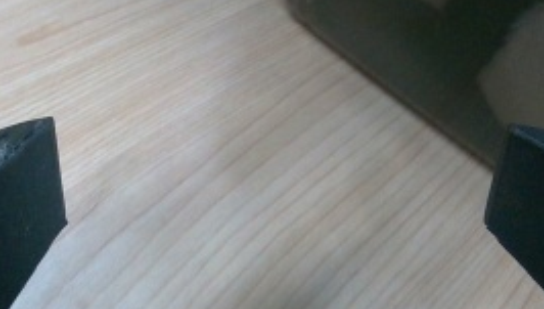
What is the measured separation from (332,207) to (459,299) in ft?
0.17

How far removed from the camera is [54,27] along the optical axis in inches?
7.76

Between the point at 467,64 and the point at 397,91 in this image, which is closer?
the point at 467,64

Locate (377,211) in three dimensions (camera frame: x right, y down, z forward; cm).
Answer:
(3.8, 2.1, 16.9)

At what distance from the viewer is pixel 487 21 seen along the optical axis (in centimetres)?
14.5

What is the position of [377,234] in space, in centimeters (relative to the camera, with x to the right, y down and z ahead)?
(3.7, 2.8, 16.4)

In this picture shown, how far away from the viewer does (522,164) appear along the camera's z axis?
87 mm

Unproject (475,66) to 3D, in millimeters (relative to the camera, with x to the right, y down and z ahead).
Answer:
(70, -31, 159)

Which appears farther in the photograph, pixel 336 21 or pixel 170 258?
pixel 336 21

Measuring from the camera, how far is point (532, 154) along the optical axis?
0.278ft

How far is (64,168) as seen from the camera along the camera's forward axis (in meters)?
0.16

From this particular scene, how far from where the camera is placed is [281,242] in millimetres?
158

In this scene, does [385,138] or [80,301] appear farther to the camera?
[385,138]

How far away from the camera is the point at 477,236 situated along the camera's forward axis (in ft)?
0.55

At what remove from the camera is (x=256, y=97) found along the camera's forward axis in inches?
7.46

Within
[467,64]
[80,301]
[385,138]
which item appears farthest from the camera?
[385,138]

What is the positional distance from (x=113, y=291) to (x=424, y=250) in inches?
4.20

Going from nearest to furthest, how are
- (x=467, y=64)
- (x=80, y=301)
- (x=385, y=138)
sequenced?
(x=80, y=301), (x=467, y=64), (x=385, y=138)

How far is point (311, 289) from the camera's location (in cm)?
15.1

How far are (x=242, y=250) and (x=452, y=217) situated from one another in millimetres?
79

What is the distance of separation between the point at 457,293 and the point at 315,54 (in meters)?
0.11

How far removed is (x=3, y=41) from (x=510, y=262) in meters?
0.23
